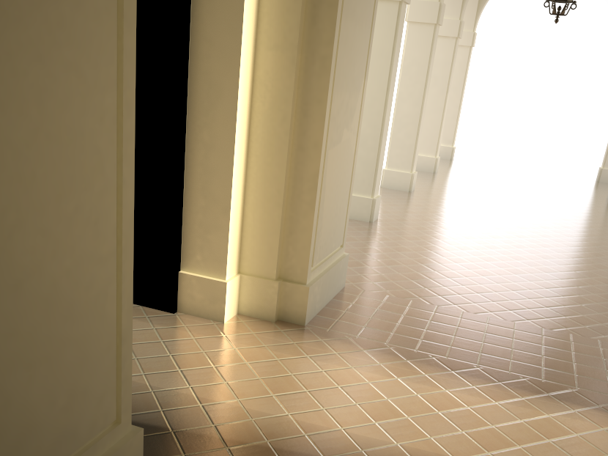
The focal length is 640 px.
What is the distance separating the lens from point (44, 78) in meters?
2.56

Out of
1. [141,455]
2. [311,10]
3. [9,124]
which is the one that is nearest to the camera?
[9,124]

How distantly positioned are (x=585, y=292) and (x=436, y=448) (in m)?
5.18

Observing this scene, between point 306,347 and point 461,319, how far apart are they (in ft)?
7.01

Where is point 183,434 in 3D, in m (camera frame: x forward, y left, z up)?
(4.33, 0.84, -1.43)

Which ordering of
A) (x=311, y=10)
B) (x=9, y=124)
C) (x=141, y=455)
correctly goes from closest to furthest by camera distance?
(x=9, y=124) < (x=141, y=455) < (x=311, y=10)

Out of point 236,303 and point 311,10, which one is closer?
point 311,10

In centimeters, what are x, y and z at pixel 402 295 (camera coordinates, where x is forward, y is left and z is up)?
(778, -120, -82)

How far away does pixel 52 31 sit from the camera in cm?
257

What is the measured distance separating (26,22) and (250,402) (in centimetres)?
325

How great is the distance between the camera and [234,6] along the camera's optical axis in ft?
18.8

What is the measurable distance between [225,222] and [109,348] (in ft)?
9.86

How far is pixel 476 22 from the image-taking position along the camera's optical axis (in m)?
21.2

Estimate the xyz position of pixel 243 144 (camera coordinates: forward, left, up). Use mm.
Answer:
(6156, 566, 774)

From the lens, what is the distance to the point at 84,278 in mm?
2968

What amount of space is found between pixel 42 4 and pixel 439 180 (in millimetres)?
15453

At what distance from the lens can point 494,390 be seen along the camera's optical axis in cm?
551

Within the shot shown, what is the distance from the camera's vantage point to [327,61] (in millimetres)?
5971

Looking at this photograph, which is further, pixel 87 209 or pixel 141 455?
pixel 141 455

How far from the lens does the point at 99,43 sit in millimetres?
2843

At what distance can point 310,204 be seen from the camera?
6.27 meters

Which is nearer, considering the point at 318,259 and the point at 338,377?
the point at 338,377

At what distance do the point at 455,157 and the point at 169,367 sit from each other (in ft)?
62.6
